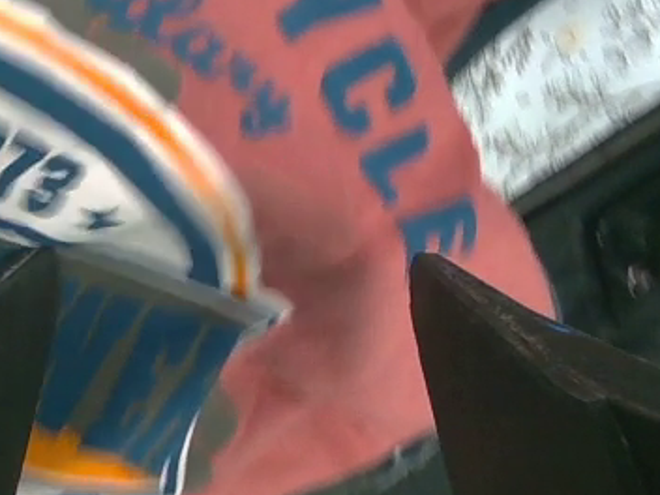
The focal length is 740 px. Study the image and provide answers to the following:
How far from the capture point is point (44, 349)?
0.137m

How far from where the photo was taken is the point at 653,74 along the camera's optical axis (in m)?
0.302

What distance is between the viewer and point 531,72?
271 millimetres

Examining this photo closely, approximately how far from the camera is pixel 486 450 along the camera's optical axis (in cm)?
11.1

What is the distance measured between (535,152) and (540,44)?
40 millimetres

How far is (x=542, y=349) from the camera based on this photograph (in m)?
0.098

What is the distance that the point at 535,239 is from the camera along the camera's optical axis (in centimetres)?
29.9

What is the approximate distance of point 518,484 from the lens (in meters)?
0.099

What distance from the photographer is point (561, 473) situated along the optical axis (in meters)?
0.086

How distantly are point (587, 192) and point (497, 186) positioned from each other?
4.6cm

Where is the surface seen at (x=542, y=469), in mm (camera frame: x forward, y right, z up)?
(91, 24, -25)

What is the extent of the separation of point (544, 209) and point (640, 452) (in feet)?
0.771

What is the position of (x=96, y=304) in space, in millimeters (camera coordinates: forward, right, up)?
(140, -45, -11)

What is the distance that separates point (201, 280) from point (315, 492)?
0.163 m

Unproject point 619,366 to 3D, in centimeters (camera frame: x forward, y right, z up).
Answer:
(9.4, 3.4, -1.4)

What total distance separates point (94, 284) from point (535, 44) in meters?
0.193

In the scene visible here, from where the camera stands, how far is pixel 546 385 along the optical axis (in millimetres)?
89

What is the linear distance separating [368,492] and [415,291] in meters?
0.166
